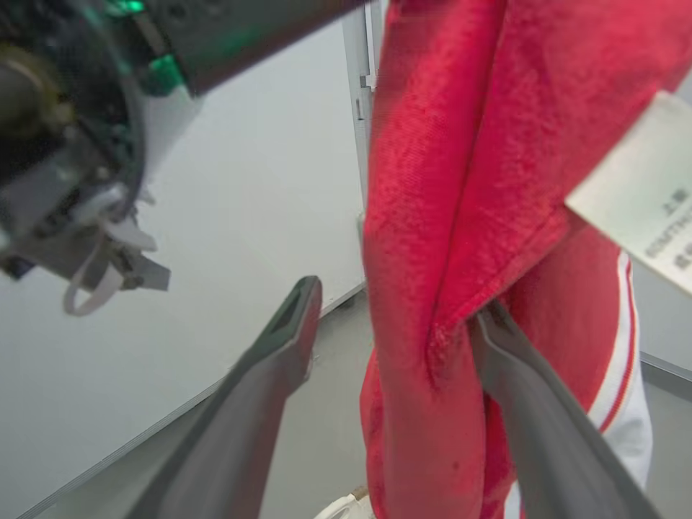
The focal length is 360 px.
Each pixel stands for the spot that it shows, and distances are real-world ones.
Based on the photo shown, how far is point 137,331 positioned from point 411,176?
21.29 inches

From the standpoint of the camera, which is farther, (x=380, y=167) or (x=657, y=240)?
(x=380, y=167)

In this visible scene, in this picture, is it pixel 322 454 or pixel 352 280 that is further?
pixel 352 280

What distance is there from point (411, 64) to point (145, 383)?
2.008 feet

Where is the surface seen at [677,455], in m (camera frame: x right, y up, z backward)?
(0.495, -0.295, -0.471)

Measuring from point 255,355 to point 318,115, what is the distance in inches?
22.58

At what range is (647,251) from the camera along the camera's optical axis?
61 millimetres

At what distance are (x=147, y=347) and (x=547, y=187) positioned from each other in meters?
0.583

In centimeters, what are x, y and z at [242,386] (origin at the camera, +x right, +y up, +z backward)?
(-2.1, -2.6, -7.4)

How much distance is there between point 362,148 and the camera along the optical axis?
2.252ft

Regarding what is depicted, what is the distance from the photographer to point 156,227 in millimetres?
487

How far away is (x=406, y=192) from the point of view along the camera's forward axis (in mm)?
86

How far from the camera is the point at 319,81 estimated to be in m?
0.574

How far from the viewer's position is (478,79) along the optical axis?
75mm

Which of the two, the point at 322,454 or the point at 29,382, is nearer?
the point at 29,382

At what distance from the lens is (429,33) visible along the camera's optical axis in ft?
0.241

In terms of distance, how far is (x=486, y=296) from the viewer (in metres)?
0.088

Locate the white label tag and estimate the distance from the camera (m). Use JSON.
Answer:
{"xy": [675, 194], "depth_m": 0.059}
